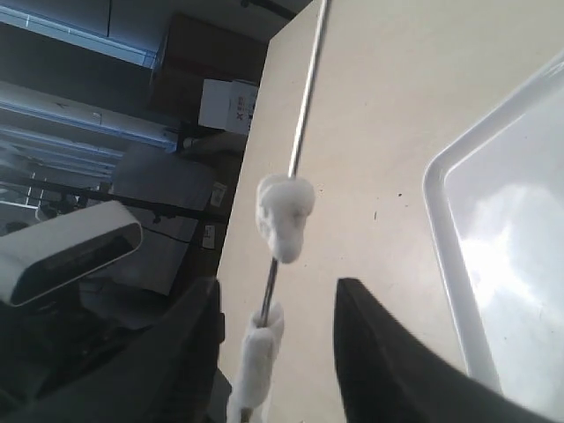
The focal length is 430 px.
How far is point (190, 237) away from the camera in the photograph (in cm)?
192.8

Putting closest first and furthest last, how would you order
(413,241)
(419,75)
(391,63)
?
(413,241) < (419,75) < (391,63)

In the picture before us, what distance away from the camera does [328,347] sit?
0.507 m

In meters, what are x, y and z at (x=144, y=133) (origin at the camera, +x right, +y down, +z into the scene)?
(-1.287, -0.566, 4.102)

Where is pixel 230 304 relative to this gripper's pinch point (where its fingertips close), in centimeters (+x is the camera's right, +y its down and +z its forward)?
(-10.1, 19.1, 75.2)

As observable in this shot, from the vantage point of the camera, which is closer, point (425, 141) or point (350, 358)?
point (350, 358)

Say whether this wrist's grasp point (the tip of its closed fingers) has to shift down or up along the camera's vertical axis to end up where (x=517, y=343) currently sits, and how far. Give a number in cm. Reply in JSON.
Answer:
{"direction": "down", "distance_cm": 6.9}

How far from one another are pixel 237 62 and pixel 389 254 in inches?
70.39

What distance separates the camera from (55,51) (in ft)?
8.501

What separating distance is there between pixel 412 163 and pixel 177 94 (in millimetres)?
1897

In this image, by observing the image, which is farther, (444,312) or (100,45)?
(100,45)

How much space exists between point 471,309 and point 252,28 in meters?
1.887

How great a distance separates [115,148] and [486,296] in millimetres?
4183

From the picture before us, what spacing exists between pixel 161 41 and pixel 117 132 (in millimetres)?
2041

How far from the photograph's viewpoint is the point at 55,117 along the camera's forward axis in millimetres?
3895

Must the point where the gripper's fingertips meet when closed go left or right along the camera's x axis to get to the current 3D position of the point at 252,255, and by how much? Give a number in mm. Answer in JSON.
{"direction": "left", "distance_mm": 53}

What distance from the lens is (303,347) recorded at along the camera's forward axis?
561 mm

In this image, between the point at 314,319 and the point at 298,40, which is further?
the point at 298,40

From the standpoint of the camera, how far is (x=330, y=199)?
586mm

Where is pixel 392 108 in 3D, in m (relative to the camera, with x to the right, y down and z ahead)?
(0.128, -0.097, 0.499)

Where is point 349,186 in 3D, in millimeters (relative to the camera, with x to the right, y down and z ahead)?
(87, -9, 548)

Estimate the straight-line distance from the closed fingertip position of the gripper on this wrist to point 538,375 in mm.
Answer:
240

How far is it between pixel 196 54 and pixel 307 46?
1.326 meters

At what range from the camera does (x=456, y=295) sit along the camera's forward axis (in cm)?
34.6

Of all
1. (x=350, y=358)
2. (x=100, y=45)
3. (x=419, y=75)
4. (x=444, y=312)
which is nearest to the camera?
(x=350, y=358)

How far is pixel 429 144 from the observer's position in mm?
425

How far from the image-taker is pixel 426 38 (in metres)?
0.470
